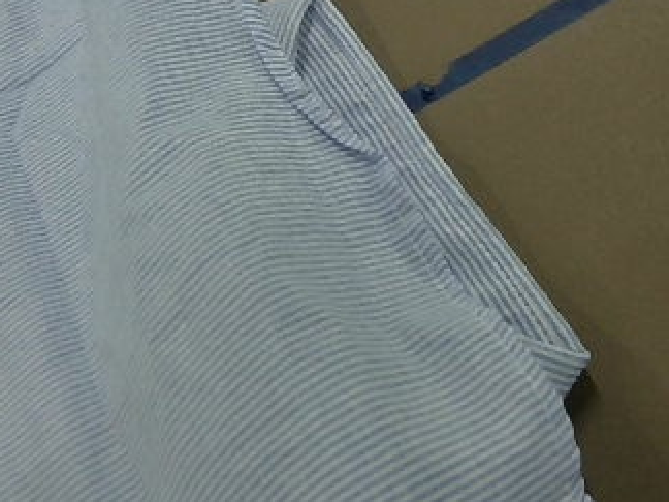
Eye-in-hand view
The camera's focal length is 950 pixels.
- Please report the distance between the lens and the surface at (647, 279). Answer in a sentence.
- The surface at (647, 279) is at a depth of 270 millimeters.
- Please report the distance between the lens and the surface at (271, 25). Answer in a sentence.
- The surface at (271, 25) is at a depth of 330 millimeters.
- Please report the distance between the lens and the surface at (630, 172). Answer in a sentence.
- The surface at (630, 172) is at a depth of 280 millimeters.
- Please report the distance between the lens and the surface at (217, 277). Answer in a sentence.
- The surface at (217, 277) is at a depth of 283 millimeters.
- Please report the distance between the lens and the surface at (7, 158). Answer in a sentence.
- The surface at (7, 158) is at a depth of 372 millimeters.
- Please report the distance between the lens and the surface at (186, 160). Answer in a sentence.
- The surface at (186, 160) is at a depth of 312 millimeters.
